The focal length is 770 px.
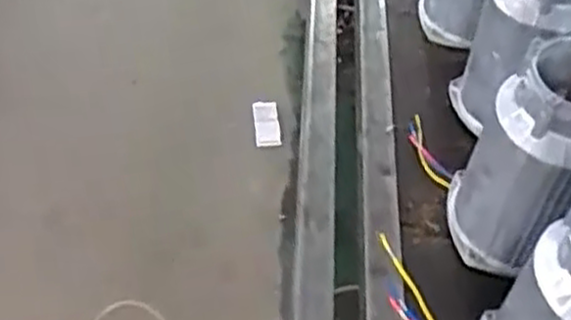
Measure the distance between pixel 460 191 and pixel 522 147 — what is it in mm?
141

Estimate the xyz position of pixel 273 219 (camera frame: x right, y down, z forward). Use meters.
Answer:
(-0.030, 0.151, 1.946)

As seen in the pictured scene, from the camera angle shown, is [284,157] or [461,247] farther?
[284,157]

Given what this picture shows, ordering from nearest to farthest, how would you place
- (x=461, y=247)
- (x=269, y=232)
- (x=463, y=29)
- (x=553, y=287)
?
(x=553, y=287)
(x=461, y=247)
(x=463, y=29)
(x=269, y=232)

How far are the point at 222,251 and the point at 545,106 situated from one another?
1.425 meters

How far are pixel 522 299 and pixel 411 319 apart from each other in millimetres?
136

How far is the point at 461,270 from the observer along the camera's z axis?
2.520 feet

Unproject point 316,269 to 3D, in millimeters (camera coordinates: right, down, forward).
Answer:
(29, 103, 726)

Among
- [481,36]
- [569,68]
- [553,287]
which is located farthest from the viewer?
[481,36]

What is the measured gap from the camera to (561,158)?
2.086 feet

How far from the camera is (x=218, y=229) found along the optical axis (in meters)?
1.981

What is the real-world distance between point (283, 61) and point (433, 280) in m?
1.489

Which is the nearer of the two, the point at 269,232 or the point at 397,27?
the point at 397,27

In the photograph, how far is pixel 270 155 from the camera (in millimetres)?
1946

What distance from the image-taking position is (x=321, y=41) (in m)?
0.984

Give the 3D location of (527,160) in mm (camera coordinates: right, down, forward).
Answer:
(204, 1, 656)

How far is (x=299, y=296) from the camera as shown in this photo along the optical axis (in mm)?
725

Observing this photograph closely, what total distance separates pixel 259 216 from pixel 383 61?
104.4 centimetres

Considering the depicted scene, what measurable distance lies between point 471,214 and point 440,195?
6.7 centimetres

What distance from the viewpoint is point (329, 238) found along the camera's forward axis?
2.449 ft

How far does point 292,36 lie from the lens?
239.2cm

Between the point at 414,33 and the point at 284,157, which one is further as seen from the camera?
the point at 284,157

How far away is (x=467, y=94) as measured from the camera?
0.889m
